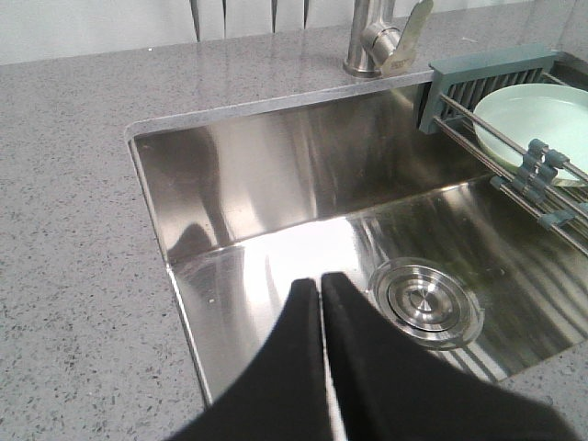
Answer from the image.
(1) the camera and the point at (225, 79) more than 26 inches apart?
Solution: nope
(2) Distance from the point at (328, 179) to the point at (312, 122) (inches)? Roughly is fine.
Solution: 5 inches
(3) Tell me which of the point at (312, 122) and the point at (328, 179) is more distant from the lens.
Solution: the point at (328, 179)
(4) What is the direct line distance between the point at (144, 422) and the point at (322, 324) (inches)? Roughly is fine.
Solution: 6 inches
